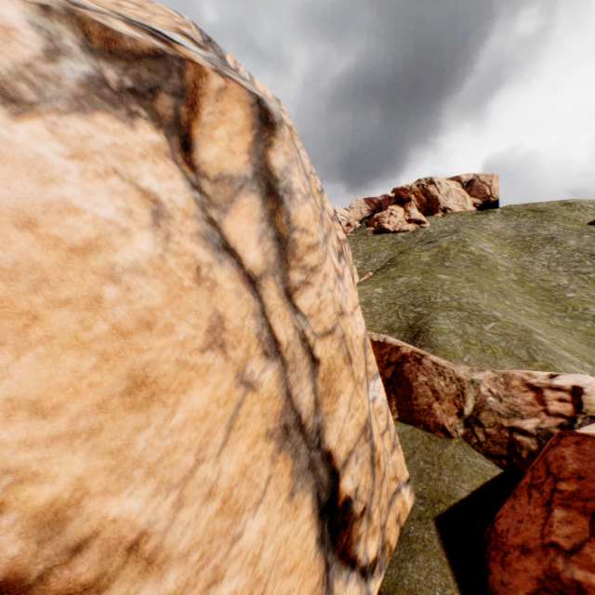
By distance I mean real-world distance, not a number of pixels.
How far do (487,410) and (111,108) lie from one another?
14.2 meters

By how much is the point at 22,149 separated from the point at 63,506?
9.11 feet

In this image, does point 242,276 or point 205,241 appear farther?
point 242,276

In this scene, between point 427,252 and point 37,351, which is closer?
point 37,351

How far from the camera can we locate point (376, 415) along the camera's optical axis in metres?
8.31

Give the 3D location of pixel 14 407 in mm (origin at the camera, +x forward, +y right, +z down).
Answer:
(2053, -1953, 760)

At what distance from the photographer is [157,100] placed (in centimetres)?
353

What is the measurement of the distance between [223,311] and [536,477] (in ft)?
30.6

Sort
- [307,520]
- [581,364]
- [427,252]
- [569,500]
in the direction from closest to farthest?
1. [307,520]
2. [569,500]
3. [581,364]
4. [427,252]

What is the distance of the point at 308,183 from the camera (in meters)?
5.78

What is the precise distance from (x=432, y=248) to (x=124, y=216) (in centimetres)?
4162

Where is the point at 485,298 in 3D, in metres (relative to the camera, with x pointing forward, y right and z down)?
(23.44, 14.83, 0.11)

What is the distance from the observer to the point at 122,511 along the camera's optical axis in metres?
2.62

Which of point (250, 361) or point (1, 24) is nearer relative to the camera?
point (1, 24)

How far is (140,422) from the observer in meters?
2.76

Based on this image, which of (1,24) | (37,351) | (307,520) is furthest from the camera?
(307,520)

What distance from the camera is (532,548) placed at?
663 cm

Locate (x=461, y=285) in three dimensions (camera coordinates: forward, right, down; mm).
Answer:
(25828, 14246, -1009)

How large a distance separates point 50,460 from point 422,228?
74942 millimetres

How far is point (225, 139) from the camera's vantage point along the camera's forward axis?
4199mm

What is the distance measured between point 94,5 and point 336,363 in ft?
21.4

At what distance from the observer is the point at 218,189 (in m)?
4.12

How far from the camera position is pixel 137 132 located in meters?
3.27
